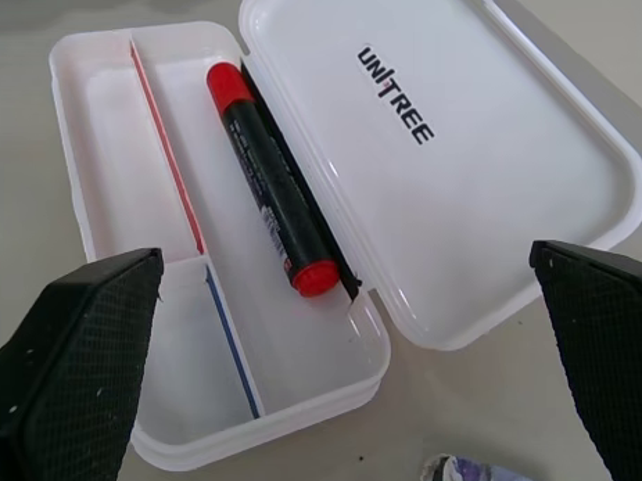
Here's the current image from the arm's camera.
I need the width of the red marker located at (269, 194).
~1.5 centimetres.
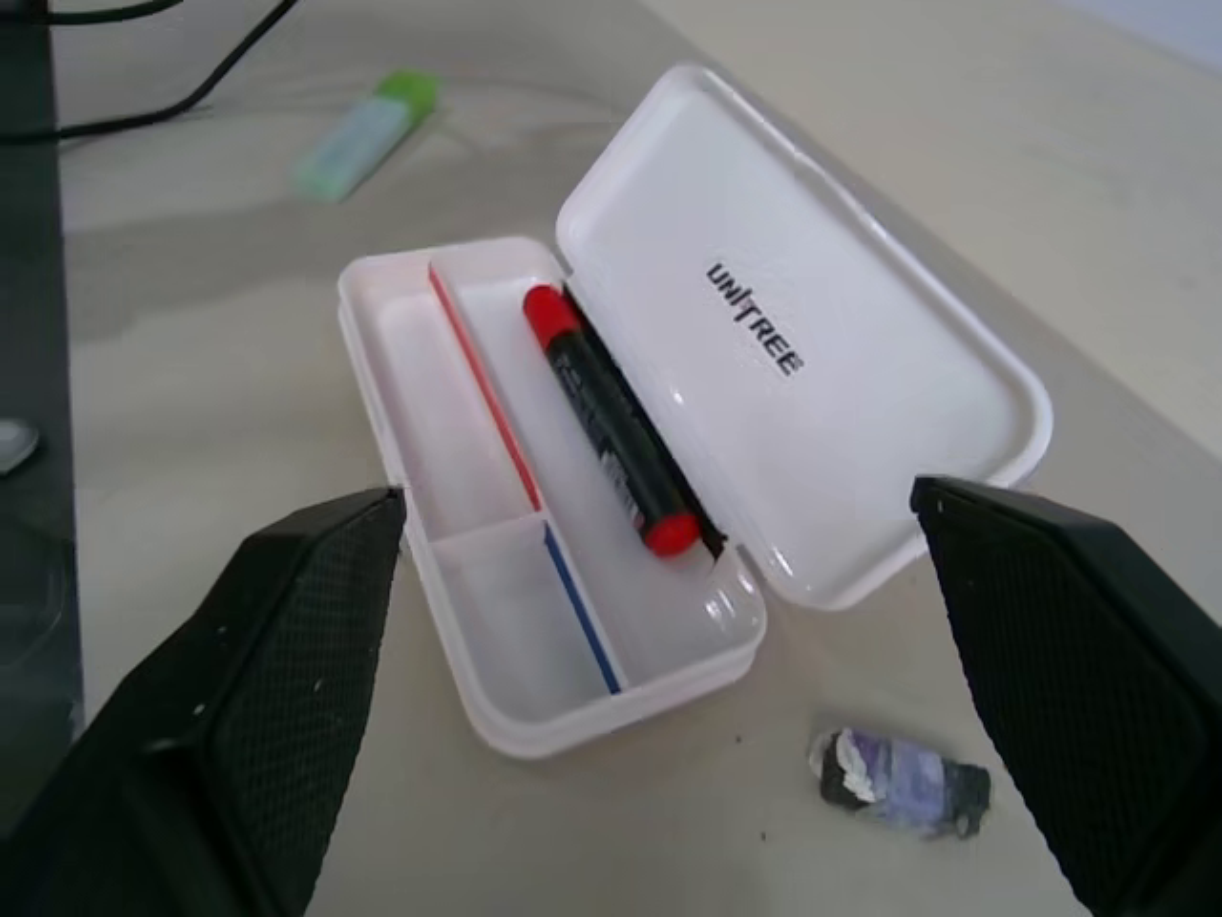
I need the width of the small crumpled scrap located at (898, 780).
~2.1 centimetres.
